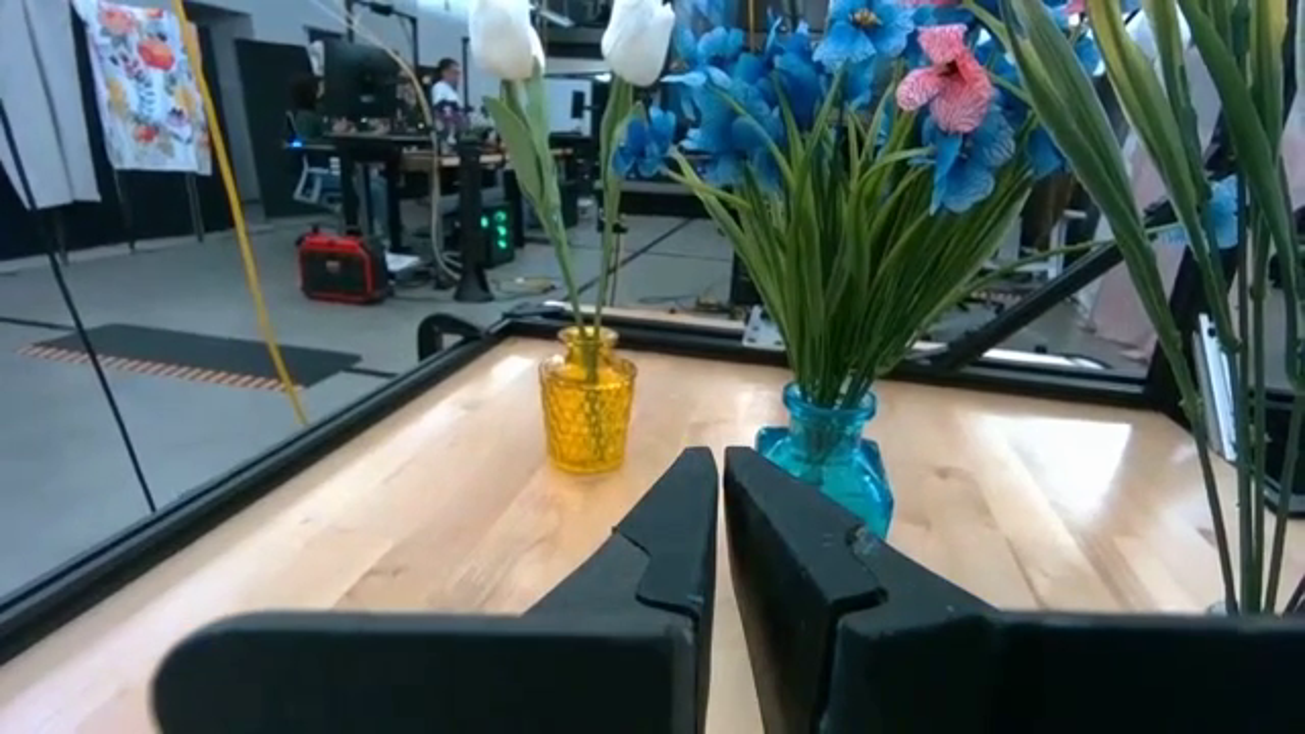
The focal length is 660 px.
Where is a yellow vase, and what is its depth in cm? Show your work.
Pixel: (586, 376)
Edge pixels: (588, 329), (588, 472)
Apparent span = 472 − 329 = 143 px
Physical span ≈ 10.8 cm
Depth = focal length × physical span ÷ apparent span = 660 × 10.8 ÷ 143 = 49.8 cm
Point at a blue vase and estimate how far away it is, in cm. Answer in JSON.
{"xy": [818, 449], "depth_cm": 32.8}
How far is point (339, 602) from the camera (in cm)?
35.5
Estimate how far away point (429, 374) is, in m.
0.651
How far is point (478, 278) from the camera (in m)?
4.538
